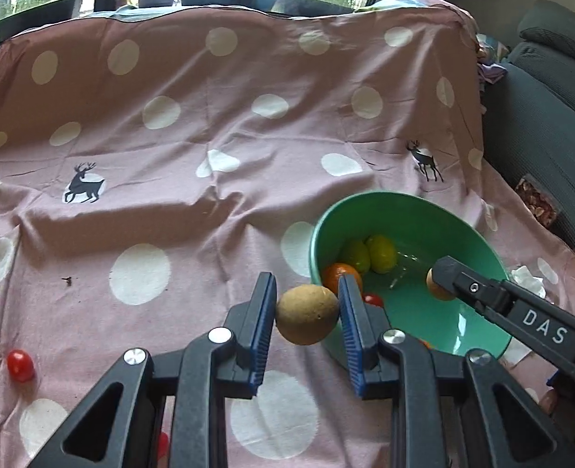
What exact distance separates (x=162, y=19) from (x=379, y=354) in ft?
2.043

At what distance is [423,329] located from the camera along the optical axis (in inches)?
10.29

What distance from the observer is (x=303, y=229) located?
32.7 cm

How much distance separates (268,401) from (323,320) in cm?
12.2

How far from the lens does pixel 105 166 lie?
34.9cm

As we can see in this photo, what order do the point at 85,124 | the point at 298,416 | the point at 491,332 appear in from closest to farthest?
the point at 298,416 → the point at 491,332 → the point at 85,124

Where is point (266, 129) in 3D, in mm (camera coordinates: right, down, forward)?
(-37, -175, 461)

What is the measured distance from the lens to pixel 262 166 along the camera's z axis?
39.9 centimetres

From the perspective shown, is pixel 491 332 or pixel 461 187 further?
pixel 461 187

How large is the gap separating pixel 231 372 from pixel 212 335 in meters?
0.014

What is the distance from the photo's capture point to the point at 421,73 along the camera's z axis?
484 mm

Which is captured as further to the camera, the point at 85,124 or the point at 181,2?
the point at 181,2

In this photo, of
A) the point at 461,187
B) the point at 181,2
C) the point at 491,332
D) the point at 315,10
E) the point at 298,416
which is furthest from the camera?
the point at 315,10

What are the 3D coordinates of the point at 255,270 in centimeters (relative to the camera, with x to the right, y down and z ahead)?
(-2.8, 3.2, 24.9)

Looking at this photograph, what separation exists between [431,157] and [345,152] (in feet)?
0.624

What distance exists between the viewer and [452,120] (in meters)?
0.511

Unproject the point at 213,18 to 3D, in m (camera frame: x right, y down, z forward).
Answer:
(-0.160, -0.425, 0.442)

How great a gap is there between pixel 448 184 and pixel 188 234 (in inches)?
18.73

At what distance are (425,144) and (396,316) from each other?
40.4cm

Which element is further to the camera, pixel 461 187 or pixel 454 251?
pixel 461 187

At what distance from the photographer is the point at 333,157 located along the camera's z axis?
1.486 ft

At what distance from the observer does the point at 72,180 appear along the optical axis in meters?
0.316

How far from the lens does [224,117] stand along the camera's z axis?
0.450m
